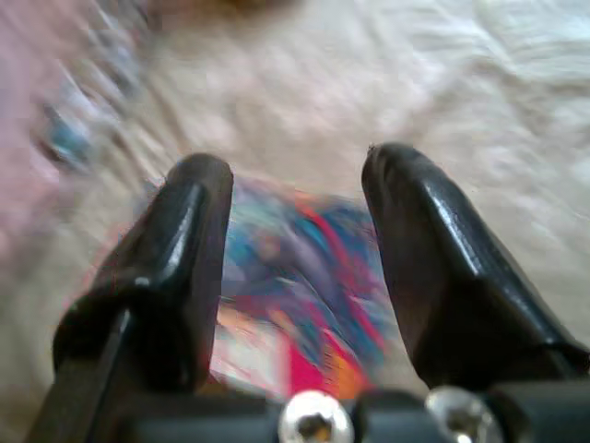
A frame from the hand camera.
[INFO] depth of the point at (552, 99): 349 mm
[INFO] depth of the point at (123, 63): 389 mm
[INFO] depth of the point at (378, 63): 386 mm
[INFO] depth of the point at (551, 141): 325 mm
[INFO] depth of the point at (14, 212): 295 mm
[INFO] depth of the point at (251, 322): 247 mm
